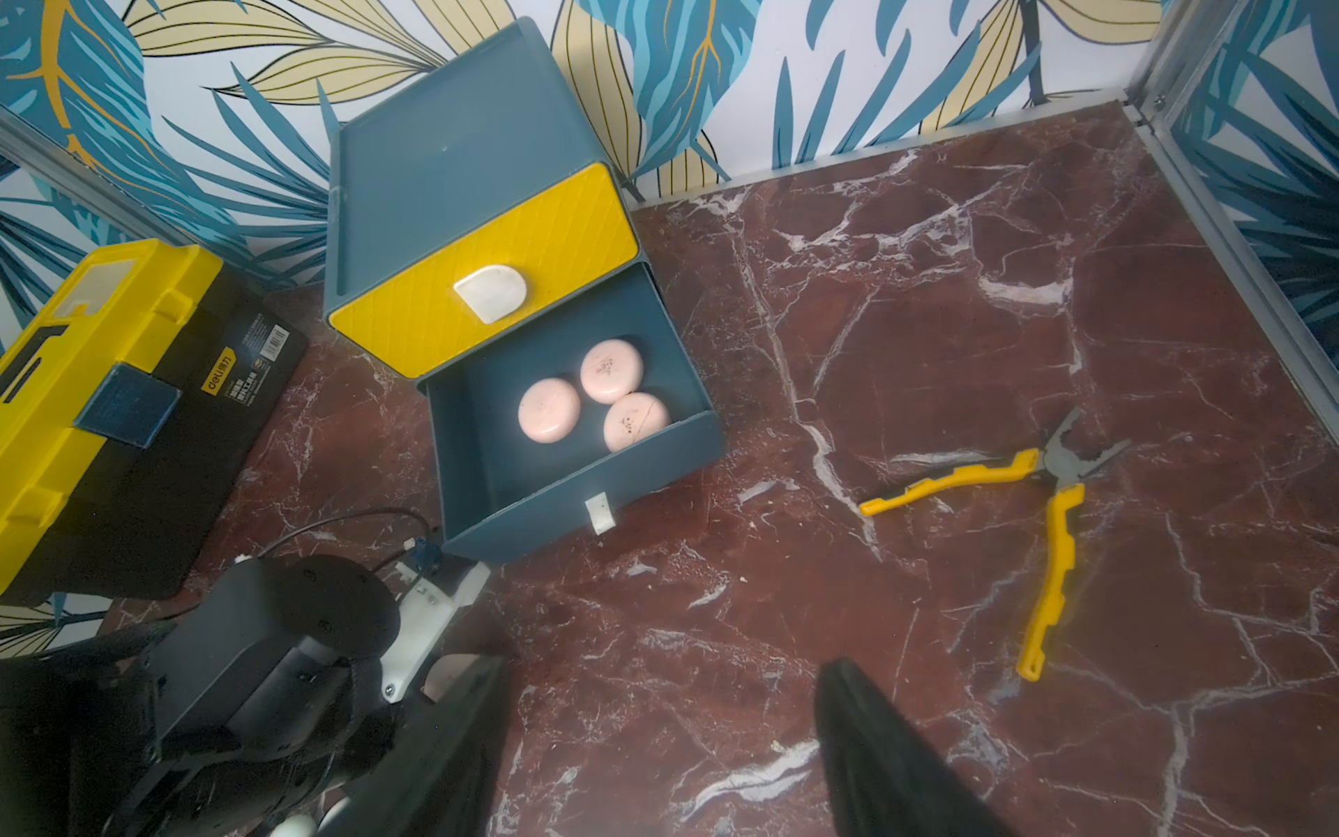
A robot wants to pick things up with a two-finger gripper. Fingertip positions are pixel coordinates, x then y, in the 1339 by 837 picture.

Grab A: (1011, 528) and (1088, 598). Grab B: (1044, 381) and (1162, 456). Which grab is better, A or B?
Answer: A

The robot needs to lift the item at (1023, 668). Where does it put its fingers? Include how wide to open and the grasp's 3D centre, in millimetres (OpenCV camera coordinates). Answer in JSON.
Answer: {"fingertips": [[1015, 525], [1118, 486]], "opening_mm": 69, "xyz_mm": [279, 60, 319]}

